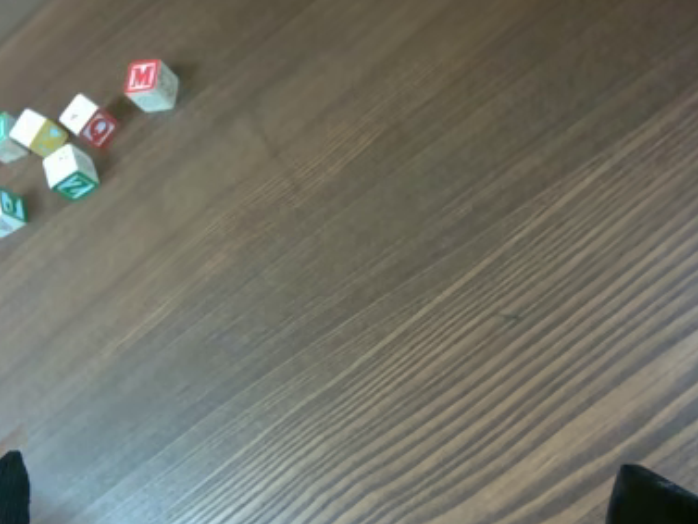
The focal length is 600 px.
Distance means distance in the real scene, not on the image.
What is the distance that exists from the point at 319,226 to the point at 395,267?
0.066 meters

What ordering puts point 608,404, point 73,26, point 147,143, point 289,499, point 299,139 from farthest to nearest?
point 73,26 > point 147,143 > point 299,139 > point 289,499 > point 608,404

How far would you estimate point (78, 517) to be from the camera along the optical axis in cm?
41.9

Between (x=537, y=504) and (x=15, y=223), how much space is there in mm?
468

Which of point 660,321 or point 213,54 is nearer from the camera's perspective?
point 660,321

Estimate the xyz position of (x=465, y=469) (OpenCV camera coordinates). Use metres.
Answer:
(0.068, 0.122, 0.356)

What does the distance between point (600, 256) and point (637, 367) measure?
0.069 meters

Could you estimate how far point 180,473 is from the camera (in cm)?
40.7

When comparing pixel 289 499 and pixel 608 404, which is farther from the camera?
pixel 289 499

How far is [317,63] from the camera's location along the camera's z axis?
48.0 cm

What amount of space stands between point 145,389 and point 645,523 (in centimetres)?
40.3

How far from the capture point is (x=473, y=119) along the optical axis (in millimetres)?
424

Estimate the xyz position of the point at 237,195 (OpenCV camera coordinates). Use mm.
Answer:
(-87, -52, 464)

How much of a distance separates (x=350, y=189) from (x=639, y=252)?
0.191 meters

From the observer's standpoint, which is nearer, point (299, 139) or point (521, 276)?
point (521, 276)

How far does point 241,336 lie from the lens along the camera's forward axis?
1.397 feet

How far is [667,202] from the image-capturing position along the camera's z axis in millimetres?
370

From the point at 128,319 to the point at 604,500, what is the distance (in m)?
0.346

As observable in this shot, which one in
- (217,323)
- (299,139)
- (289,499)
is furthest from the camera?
(299,139)

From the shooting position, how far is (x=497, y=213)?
399mm

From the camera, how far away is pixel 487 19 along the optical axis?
17.55 inches

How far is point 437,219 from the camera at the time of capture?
1.345 ft

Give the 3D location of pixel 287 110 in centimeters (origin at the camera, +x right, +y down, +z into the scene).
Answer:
(-4.9, -12.0, 47.5)
